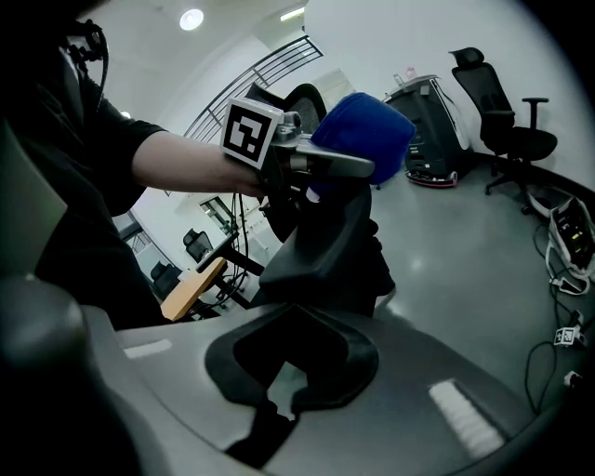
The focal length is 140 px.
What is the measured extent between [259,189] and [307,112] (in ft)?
1.210

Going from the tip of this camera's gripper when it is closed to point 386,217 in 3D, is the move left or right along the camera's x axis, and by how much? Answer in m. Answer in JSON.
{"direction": "right", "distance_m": 0.902}

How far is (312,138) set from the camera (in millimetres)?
162

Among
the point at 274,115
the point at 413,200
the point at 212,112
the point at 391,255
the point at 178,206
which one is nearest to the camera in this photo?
the point at 274,115

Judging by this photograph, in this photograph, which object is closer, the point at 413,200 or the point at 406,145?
the point at 406,145

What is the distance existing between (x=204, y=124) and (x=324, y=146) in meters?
4.367

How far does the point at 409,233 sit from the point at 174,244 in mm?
5102

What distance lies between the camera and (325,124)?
14.5 centimetres

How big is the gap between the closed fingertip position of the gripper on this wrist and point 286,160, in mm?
146

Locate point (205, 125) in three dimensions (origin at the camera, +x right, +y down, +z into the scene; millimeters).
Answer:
(-2349, -2672, 2688)

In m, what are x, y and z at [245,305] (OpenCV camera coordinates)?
(-0.467, 0.659, 1.122)

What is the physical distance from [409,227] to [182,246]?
16.769 ft

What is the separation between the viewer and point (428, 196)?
3.532 ft

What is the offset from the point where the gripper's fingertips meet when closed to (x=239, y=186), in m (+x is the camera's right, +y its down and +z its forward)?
(-0.077, -0.117, 0.081)

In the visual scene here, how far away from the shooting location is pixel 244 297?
1.673 meters

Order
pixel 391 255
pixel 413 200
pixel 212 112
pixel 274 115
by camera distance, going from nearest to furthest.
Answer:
pixel 274 115 < pixel 391 255 < pixel 413 200 < pixel 212 112

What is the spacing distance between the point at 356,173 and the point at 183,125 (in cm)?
490.5

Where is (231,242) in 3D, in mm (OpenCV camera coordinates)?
(-287, 47, 565)

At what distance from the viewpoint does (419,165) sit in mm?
1133

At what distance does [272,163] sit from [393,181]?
214.5 cm

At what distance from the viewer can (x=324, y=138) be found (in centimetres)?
15.3

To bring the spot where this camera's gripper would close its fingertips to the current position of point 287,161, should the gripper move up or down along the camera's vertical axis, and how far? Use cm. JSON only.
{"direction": "up", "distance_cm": 13.6}

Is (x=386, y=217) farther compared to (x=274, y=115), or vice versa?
(x=386, y=217)

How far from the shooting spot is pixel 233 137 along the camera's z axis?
0.135 metres

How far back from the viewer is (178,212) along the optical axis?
3736mm

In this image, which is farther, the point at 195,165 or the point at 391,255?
the point at 391,255

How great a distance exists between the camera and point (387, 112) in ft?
0.365
